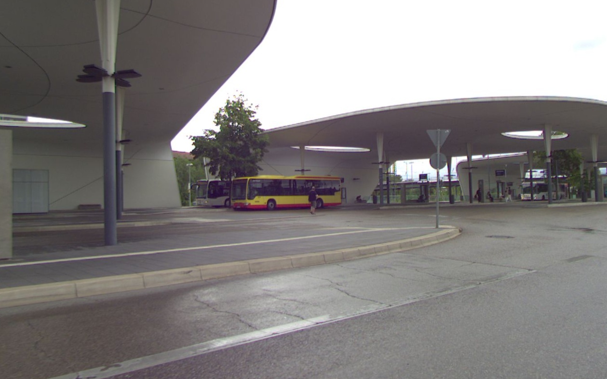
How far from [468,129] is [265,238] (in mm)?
36549

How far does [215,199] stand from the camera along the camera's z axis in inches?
1963

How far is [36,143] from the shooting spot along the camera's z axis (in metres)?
42.0

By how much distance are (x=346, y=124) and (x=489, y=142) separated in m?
23.8

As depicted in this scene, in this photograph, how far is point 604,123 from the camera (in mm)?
44607

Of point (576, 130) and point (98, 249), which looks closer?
point (98, 249)

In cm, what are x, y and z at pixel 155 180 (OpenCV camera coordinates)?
(-1596, -96, 5049)

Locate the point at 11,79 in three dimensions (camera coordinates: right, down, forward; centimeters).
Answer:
(-1417, -516, 2222)

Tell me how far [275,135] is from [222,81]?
20.9 meters

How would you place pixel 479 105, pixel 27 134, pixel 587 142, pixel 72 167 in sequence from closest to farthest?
pixel 479 105, pixel 27 134, pixel 72 167, pixel 587 142

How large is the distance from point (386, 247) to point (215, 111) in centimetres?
3547

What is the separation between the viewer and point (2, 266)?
8129 millimetres

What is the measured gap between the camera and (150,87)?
2506 centimetres

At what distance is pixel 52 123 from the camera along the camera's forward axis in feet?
126

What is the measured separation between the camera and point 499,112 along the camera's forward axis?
122 ft

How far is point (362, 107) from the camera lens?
38.4m

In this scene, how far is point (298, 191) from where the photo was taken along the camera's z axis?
44131 mm

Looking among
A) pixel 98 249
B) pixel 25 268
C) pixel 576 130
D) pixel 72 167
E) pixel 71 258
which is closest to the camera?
pixel 25 268

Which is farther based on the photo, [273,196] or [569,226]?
[273,196]

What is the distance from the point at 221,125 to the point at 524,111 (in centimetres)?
2416

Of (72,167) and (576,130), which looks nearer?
(72,167)

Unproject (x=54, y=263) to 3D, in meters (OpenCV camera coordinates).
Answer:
(-4.51, 1.29, 8.42)

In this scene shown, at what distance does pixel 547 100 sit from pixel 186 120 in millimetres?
27130
